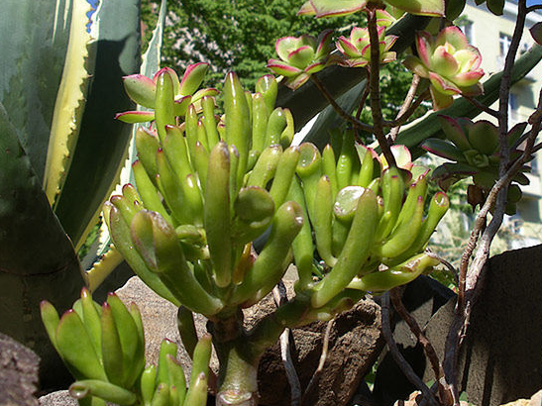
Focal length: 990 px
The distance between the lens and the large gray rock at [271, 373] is 79 cm.
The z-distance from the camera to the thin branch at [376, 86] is 67 cm.
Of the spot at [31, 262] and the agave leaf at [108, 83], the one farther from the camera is the agave leaf at [108, 83].
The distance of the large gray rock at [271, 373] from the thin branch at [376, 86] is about 27 cm.
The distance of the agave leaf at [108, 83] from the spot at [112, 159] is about 8 cm.
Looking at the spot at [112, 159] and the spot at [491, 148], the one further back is the spot at [112, 159].
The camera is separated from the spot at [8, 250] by 71 cm.
